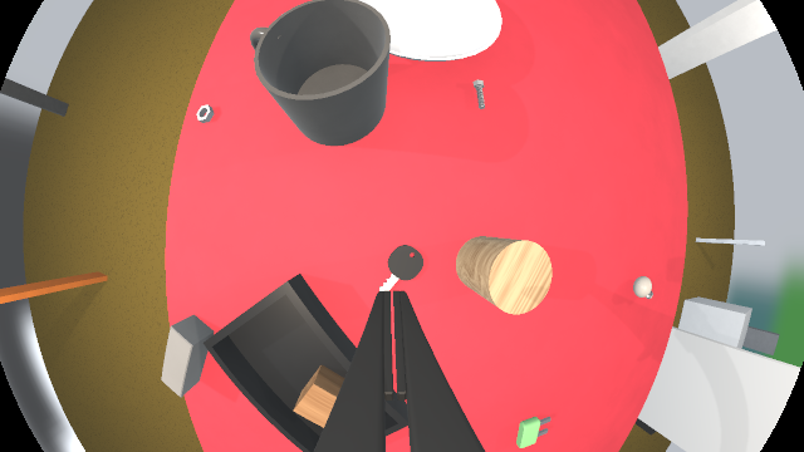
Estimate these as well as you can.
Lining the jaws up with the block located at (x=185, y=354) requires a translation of 18.8 centimetres to the left and 11.1 centimetres down.
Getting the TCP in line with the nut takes 18.8 centimetres to the left and 7.4 centimetres up.
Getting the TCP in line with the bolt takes 8.4 centimetres to the right and 7.3 centimetres up.
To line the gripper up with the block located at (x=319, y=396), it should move 6.1 centimetres to the left and 13.6 centimetres down.
